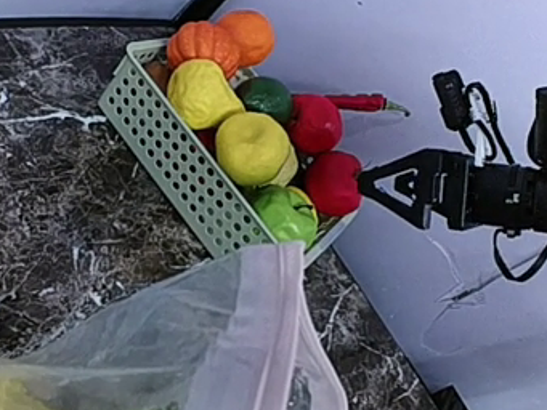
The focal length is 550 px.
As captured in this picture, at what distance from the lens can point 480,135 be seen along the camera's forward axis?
474mm

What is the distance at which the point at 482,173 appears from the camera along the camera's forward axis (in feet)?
1.51

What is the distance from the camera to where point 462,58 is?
69.8 centimetres

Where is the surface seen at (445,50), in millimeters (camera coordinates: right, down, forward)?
(233, -212, 707)

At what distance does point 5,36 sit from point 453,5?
0.56m

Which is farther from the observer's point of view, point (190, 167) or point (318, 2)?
point (318, 2)

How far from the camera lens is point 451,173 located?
45.2 cm

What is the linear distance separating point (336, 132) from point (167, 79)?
20.4 cm

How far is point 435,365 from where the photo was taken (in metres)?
0.81

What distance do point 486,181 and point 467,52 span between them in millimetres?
308

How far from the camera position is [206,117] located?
0.54 meters

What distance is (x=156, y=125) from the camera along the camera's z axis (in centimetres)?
55.3

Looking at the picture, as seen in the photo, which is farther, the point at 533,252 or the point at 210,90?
the point at 533,252

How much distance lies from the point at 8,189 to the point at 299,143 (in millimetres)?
333

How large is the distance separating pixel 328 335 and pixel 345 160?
21.1cm

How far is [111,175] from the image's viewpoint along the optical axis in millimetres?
544

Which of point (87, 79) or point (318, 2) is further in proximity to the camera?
point (318, 2)

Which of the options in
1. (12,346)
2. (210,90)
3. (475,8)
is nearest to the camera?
(12,346)

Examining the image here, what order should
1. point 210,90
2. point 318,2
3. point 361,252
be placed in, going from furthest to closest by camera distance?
point 361,252 > point 318,2 > point 210,90

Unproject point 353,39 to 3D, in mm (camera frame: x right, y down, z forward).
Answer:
(116, -239, 765)

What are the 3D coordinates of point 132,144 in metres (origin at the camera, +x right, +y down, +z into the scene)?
(-0.152, -0.066, 0.580)

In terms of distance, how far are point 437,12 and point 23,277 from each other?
1.987 ft

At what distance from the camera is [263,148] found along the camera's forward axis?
0.52m
